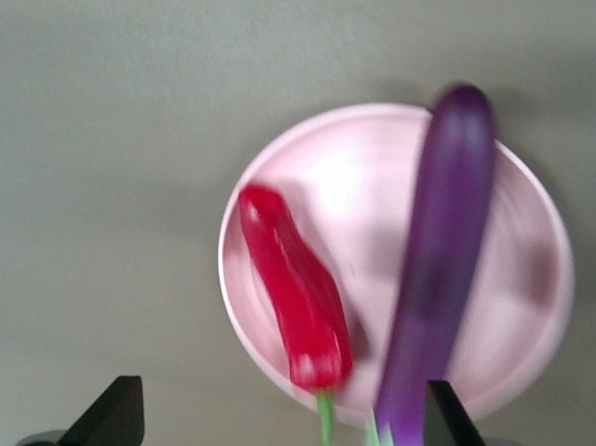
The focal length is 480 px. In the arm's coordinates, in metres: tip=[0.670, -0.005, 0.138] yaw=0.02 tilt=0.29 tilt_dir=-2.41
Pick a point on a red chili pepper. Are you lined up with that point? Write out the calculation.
Red chili pepper: at (299, 283)
Going straight down, the gripper lands at: (348, 266)
Offset right in the picture ≈ -0.021 m
Offset up in the picture ≈ 0.003 m
Picture right, in the arm's axes = (cos(yaw), sin(yaw)) = (cos(0.02), sin(0.02)) = (1.000, 0.020)
Picture up, in the arm's axes = (-sin(yaw), cos(yaw)) = (-0.020, 1.000)
Move = offset right × picture right + offset up × picture up = -0.021 × (1.000, 0.020) + 0.003 × (-0.020, 1.000) = (-0.021, 0.003) m
Target = tip + move = (0.670, -0.005) + (-0.021, 0.003) = (0.649, -0.002) m
Length of the move = √((-0.021)² + 0.003²) = 0.021 m
Lined up (within 0.02 m)? 0.021 ≥ 0.02, so no
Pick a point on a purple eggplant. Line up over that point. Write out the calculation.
Purple eggplant: at (460, 149)
Going straight down, the gripper lands at: (348, 266)
Offset right in the picture ≈ 0.059 m
Offset up in the picture ≈ 0.080 m
Picture right, in the arm's axes = (cos(yaw), sin(yaw)) = (cos(0.02), sin(0.02)) = (1.000, 0.020)
Picture up, in the arm's axes = (-sin(yaw), cos(yaw)) = (-0.020, 1.000)
Move = offset right × picture right + offset up × picture up = 0.059 × (1.000, 0.020) + 0.080 × (-0.020, 1.000) = (0.057, 0.081) m
Target = tip + move = (0.670, -0.005) + (0.057, 0.081) = (0.727, 0.076) m
Length of the move = √(0.057² + 0.081²) = 0.099 m
Lined up before the move (within 0.02 m)? 0.099 ≥ 0.02, so no
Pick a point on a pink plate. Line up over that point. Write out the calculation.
Pink plate: at (342, 168)
Going straight down, the gripper lands at: (348, 266)
Offset right in the picture ≈ -0.003 m
Offset up in the picture ≈ 0.062 m
Picture right, in the arm's axes = (cos(yaw), sin(yaw)) = (cos(0.02), sin(0.02)) = (1.000, 0.020)
Picture up, in the arm's axes = (-sin(yaw), cos(yaw)) = (-0.020, 1.000)
Move = offset right × picture right + offset up × picture up = -0.003 × (1.000, 0.020) + 0.062 × (-0.020, 1.000) = (-0.004, 0.062) m
Target = tip + move = (0.670, -0.005) + (-0.004, 0.062) = (0.666, 0.057) m
Length of the move = √((-0.004)² + 0.062²) = 0.062 m
Lined up before the move (within 0.02 m)? 0.062 ≥ 0.02, so no
